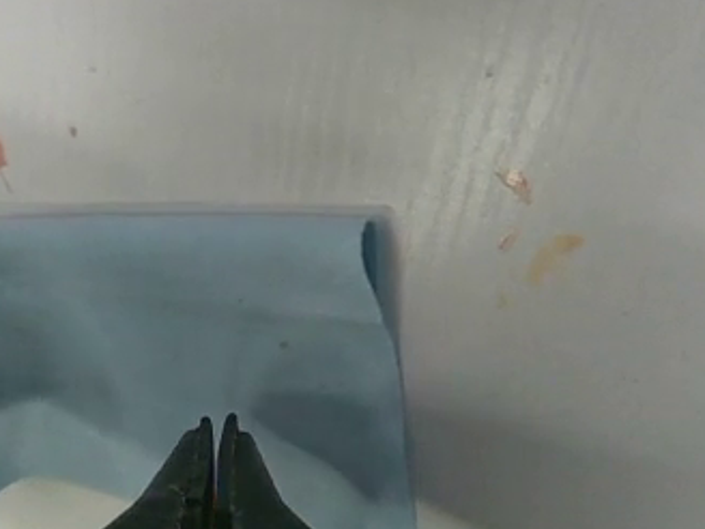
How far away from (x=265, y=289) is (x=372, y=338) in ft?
0.07

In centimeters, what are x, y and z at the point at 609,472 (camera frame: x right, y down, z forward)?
(3.8, 3.1, 12.8)

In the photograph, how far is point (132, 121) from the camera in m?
0.15

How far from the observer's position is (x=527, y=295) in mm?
124

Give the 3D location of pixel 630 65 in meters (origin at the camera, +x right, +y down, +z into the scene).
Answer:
(0.033, -0.024, 0.108)

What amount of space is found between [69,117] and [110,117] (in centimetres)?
1.1

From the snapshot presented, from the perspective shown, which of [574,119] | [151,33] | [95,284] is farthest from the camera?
[95,284]

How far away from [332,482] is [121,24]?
0.292 ft

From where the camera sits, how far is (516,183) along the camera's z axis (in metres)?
0.12

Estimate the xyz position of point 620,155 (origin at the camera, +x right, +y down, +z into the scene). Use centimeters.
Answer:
(3.3, -1.3, 11.2)

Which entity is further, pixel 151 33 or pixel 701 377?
pixel 151 33

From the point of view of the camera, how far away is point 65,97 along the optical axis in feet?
0.50

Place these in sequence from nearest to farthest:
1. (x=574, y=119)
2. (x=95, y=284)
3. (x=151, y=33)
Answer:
(x=574, y=119), (x=151, y=33), (x=95, y=284)

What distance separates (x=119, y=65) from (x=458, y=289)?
0.228ft

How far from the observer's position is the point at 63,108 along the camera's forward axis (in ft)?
0.51

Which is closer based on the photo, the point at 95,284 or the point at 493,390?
the point at 493,390

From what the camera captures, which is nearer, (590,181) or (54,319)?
(590,181)

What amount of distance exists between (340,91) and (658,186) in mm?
46

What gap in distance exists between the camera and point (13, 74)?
15.7 cm

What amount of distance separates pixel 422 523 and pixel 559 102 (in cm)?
7.6

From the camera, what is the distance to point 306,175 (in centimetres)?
13.5

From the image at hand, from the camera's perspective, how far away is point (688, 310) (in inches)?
4.50

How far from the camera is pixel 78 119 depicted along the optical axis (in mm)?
154
